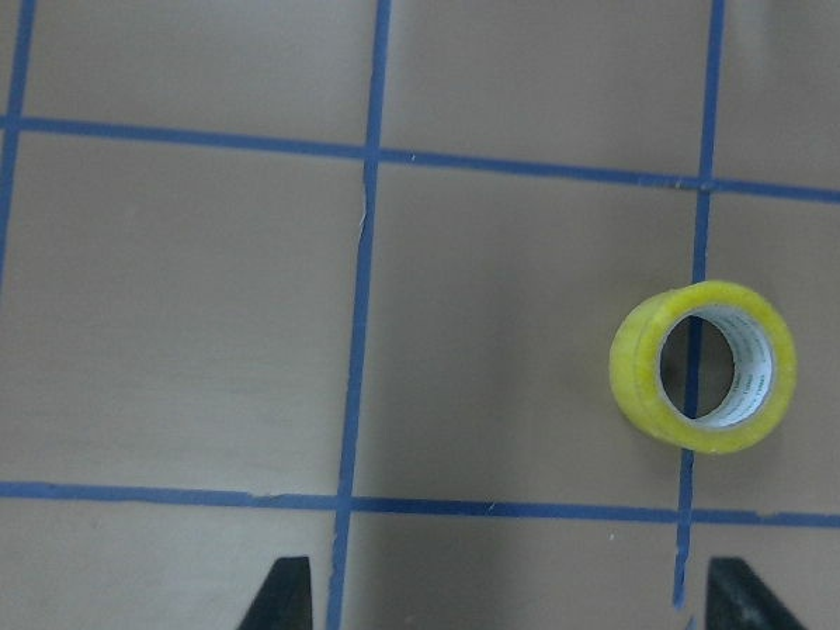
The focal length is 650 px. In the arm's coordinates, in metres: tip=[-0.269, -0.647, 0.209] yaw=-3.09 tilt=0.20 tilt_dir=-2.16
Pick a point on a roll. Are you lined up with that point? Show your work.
Roll: at (753, 407)
Where the gripper would land: (431, 458)
Gap right in the picture ≈ 0.185 m
Gap up in the picture ≈ 0.028 m
Picture right, in the arm's axes = (cos(yaw), sin(yaw)) = (cos(-3.09), sin(-3.09)) = (-0.999, -0.052)
Picture up, in the arm's axes = (-sin(yaw), cos(yaw)) = (0.052, -0.999)
Move = gap right × picture right + gap up × picture up = 0.185 × (-0.999, -0.052) + 0.028 × (0.052, -0.999) = (-0.183, -0.038) m
Goal = tip + move = (-0.269, -0.647) + (-0.183, -0.038) = (-0.452, -0.685) m
Length of the move = √((-0.183)² + (-0.038)²) = 0.187 m
Lined up (within 0.02 m)? 0.187 ≥ 0.02, so no
